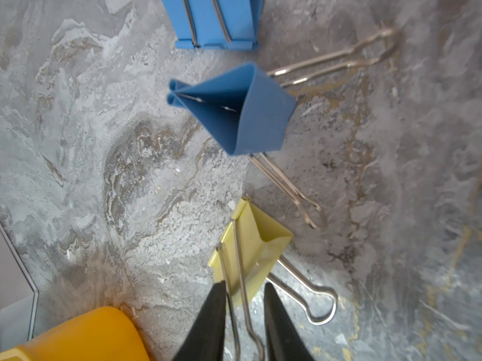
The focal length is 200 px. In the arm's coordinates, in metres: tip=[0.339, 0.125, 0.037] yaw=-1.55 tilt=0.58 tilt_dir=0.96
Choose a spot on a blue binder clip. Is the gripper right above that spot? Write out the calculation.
Blue binder clip: pixel (220, 24)
Spot straight below the gripper: (256, 279)
Error right in the picture ≈ -0.019 m
Error up in the picture ≈ 0.118 m
Picture right, in the arm's axes = (cos(yaw), sin(yaw)) = (cos(-1.55), sin(-1.55)) = (0.021, -1.000)
Picture up, in the arm's axes = (-sin(yaw), cos(yaw)) = (1.000, 0.021)
Move = error right · picture right + error up · picture up = -0.019 · (0.021, -1.000) + 0.118 · (1.000, 0.021) = (0.118, 0.021) m
Target = tip + move = (0.339, 0.125) + (0.118, 0.021) = (0.457, 0.146) m
Distance to move = √(0.118² + 0.021²) = 0.120 m
Lined up (within 0.02 m)? 0.120 ≥ 0.02, so no
